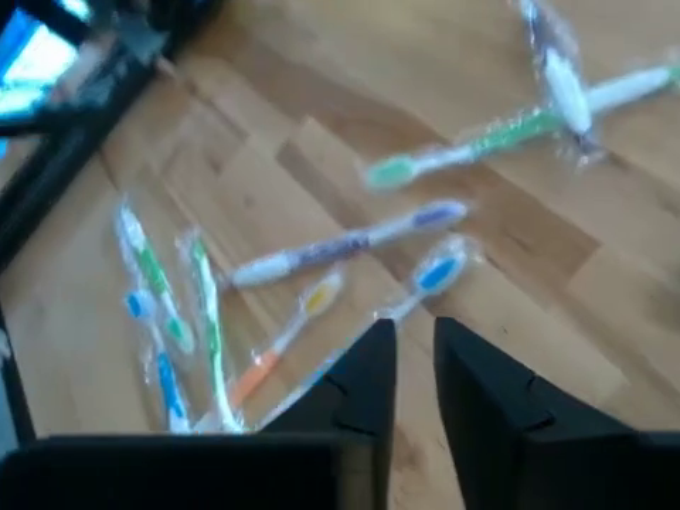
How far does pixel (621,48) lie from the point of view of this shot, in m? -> Close to 0.243 m.
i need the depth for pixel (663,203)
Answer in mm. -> Roughly 210 mm from the viewpoint.
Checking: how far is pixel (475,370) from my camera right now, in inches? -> 2.9 in, roughly.
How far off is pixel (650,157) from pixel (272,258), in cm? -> Around 23.6 cm, point to point.
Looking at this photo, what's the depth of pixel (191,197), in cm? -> Looks like 40.1 cm.
